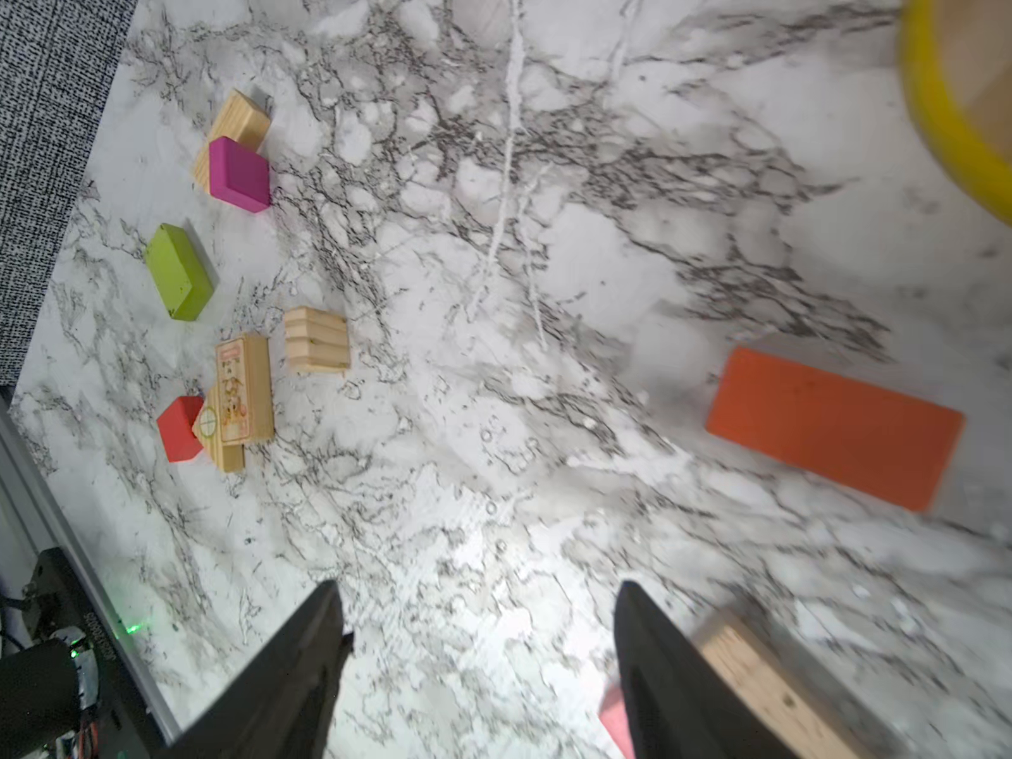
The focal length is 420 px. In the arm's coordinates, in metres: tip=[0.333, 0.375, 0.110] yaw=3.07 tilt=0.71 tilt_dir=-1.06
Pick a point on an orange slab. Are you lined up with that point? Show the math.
Orange slab: at (833, 427)
Where the gripper would land if lowered vertically: (572, 515)
Gap right in the picture ≈ 0.087 m
Gap up in the picture ≈ 0.035 m
Picture right, in the arm's axes = (cos(yaw), sin(yaw)) = (cos(3.07), sin(3.07)) = (-0.997, 0.072)
Picture up, in the arm's axes = (-sin(yaw), cos(yaw)) = (-0.072, -0.997)
Move = gap right × picture right + gap up × picture up = 0.087 × (-0.997, 0.072) + 0.035 × (-0.072, -0.997) = (-0.089, -0.029) m
New position = tip + move = (0.333, 0.375) + (-0.089, -0.029) = (0.244, 0.346) m
Distance to move = √((-0.089)² + (-0.029)²) = 0.094 m
Lined up (within 0.02 m)? 0.094 ≥ 0.02, so no
